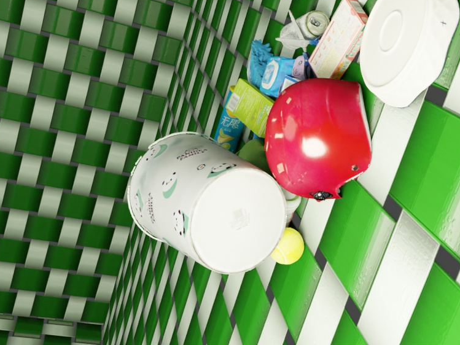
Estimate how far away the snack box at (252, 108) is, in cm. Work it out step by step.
Edges: (238, 79), (263, 137)
Physical size across the line of sight ≈ 15.2 cm
Size in the image = sqrt((263 - 238)^2 + (137 - 79)^2) = 63 px
Focal length ≈ 560 px
Distance from the camera = focal length * physical size / size in the image = 560 * 15.2 / 63 = 135.1 cm
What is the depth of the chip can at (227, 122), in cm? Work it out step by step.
Edges: (233, 86), (217, 141)
Physical size across the line of sight ≈ 15.8 cm
Size in the image = sqrt((233 - 217)^2 + (141 - 86)^2) = 57 px
Distance from the camera = focal length * physical size / size in the image = 560 * 15.8 / 57 = 155.2 cm
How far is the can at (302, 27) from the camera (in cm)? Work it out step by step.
Edges: (275, 38), (328, 18)
Physical size across the line of sight ≈ 12.0 cm
Size in the image = sqrt((328 - 275)^2 + (38 - 18)^2) = 57 px
Distance from the camera = focal length * physical size / size in the image = 560 * 12.0 / 57 = 117.9 cm
